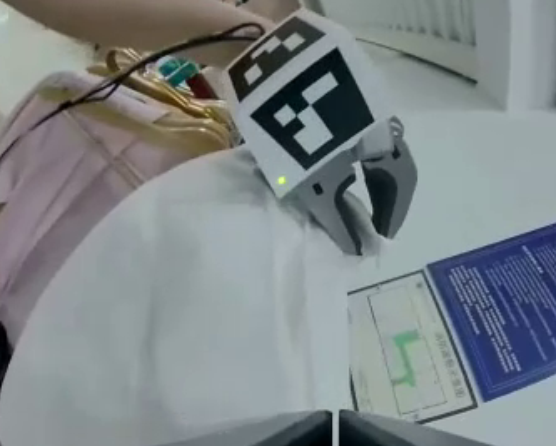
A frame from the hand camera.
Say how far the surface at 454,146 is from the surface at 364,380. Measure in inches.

My estimate is 31.5 inches.

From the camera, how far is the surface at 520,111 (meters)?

0.753 meters.

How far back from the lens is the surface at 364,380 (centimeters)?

Its depth is about 37.8 centimeters.

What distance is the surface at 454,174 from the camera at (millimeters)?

643 millimeters, roughly.

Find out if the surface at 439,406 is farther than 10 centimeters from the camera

Yes.

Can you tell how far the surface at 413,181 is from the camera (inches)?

Estimated at 8.0 inches.

